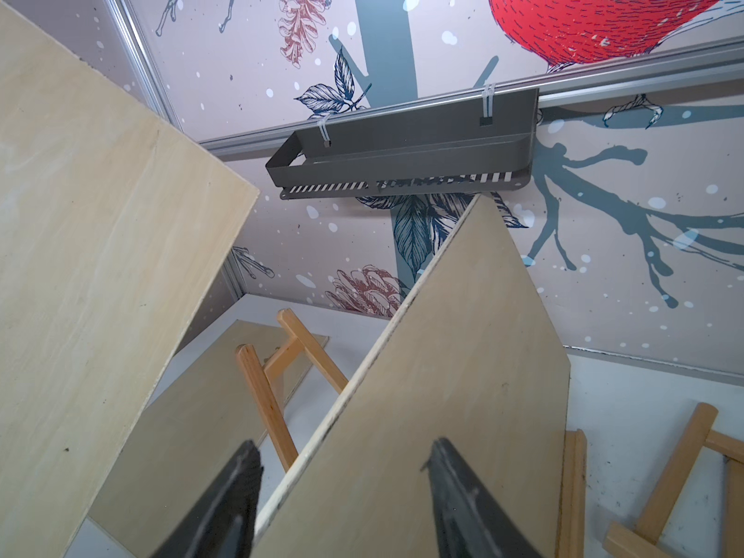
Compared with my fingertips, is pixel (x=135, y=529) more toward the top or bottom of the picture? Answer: Bottom.
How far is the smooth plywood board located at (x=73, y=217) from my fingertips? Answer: 0.263 metres.
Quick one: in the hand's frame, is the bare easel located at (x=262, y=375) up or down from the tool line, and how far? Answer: 0.125 metres down.
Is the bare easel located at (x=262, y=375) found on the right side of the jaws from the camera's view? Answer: no
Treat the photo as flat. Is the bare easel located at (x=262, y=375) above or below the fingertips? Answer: Above.
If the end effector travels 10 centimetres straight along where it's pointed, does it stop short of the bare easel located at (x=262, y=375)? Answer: yes
